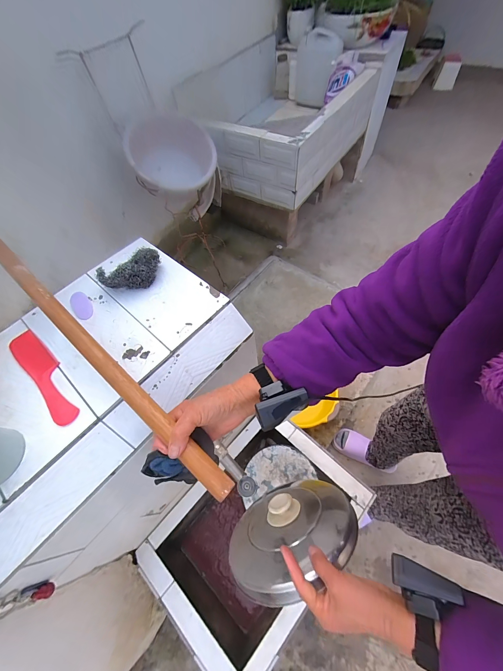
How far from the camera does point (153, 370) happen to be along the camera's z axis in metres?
0.424

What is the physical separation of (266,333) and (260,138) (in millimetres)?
902

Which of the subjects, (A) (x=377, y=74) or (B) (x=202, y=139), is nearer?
(B) (x=202, y=139)

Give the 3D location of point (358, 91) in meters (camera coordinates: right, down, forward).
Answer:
(0.608, -1.387, 1.515)

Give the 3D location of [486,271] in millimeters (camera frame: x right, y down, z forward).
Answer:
(159, -43, 181)

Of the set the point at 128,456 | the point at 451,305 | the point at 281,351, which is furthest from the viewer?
the point at 128,456

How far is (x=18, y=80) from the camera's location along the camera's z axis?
89.5 cm

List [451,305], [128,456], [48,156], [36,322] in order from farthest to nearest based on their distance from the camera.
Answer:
[48,156]
[36,322]
[128,456]
[451,305]

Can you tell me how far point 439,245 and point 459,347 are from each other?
9.3 cm

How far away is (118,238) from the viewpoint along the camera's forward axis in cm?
145.8

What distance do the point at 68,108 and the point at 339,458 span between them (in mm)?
1727

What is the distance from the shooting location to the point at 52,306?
16.24 inches

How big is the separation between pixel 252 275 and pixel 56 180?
3.372 feet

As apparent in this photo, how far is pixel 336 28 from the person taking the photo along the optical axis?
1322 mm

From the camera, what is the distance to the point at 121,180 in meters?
1.222

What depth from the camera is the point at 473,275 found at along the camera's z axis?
190 mm

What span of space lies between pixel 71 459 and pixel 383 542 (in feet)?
3.784

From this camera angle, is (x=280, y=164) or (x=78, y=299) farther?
(x=280, y=164)

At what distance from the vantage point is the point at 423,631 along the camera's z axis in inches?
11.43

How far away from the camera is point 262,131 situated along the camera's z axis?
122.1cm

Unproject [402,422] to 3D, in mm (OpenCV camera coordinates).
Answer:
(407, 234, 719)

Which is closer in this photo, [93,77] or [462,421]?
[462,421]

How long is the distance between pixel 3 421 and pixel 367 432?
1230 mm
